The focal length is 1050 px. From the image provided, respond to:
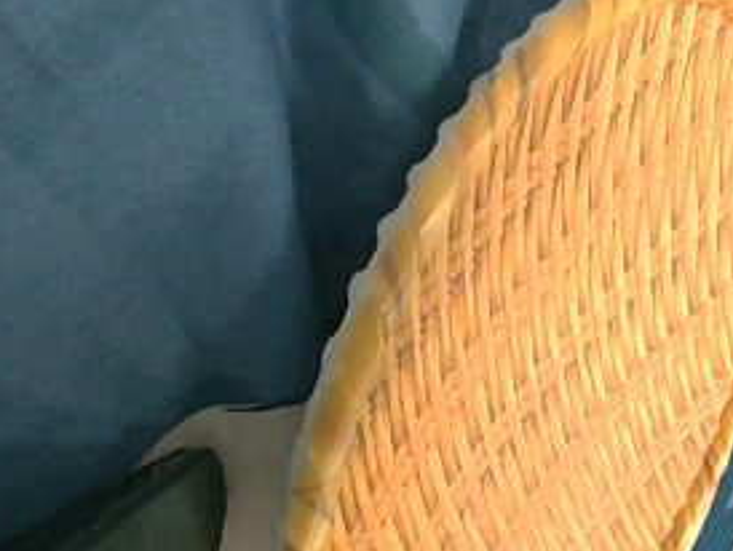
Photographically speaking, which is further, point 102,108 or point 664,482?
point 664,482

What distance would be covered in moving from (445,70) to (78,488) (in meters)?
0.080

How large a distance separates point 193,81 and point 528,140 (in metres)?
0.058

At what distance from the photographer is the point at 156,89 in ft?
0.402

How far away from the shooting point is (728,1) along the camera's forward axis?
0.186 m

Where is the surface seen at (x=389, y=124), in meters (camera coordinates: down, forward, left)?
(-0.022, 0.154, -0.004)

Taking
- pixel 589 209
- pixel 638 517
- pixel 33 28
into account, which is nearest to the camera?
pixel 33 28

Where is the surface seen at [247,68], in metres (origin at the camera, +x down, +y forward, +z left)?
(-0.025, 0.132, 0.014)

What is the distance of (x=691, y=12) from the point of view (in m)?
0.182

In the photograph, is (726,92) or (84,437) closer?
(84,437)

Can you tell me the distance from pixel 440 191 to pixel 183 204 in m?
0.032

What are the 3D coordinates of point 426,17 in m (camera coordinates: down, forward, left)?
(-0.037, 0.153, -0.009)

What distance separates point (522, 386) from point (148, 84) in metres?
0.107

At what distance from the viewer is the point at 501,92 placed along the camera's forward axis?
0.462 ft

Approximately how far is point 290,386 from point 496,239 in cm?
4.2

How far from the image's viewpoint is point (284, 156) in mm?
141

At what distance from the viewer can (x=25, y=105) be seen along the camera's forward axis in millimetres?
112

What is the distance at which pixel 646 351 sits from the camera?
0.789 ft

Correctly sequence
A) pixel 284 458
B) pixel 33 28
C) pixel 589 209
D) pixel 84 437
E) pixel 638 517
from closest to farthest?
pixel 33 28
pixel 84 437
pixel 284 458
pixel 589 209
pixel 638 517

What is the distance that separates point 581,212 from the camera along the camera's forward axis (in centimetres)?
19.4

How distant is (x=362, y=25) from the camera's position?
0.144 m

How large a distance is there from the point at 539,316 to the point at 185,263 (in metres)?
0.087

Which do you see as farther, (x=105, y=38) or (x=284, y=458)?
(x=284, y=458)
